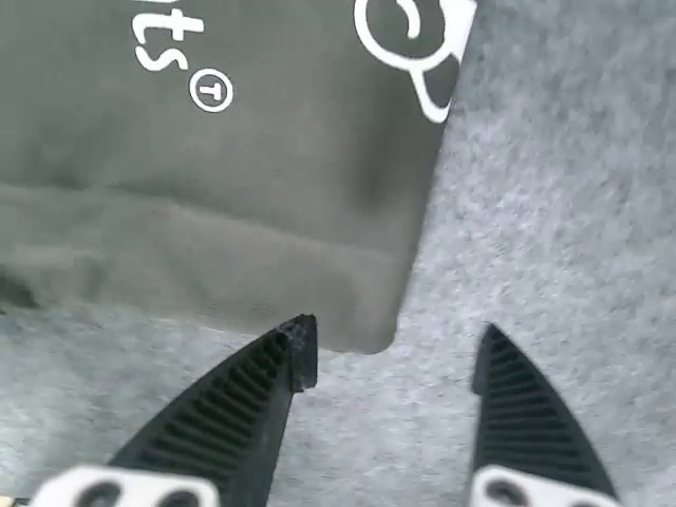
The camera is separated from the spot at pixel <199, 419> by 9.1 centimetres.
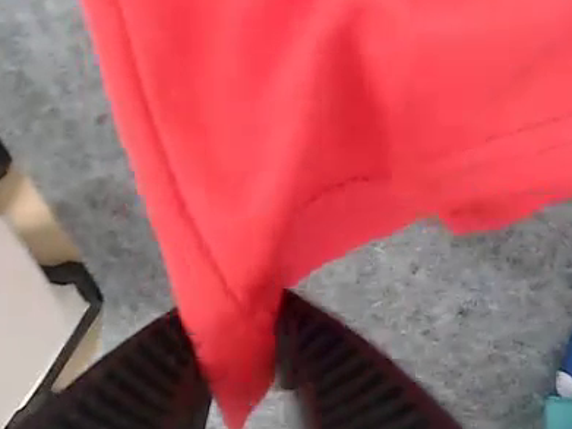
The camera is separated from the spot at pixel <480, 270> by 18.6 centimetres.
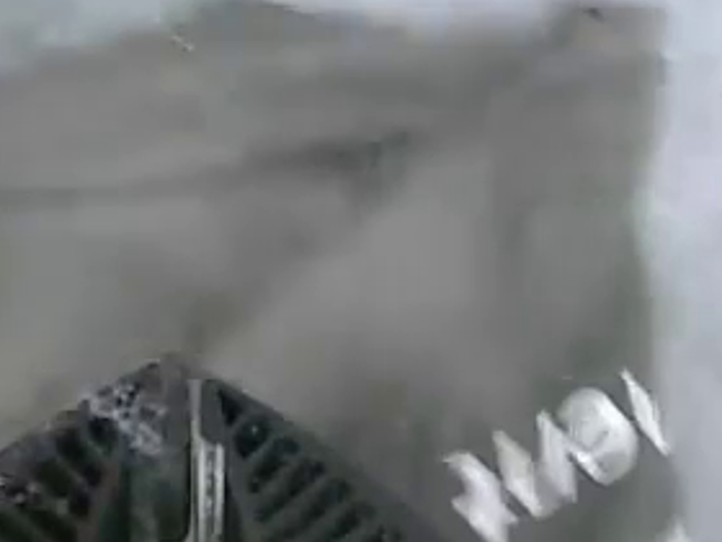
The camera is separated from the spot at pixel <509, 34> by 21.8 centimetres.
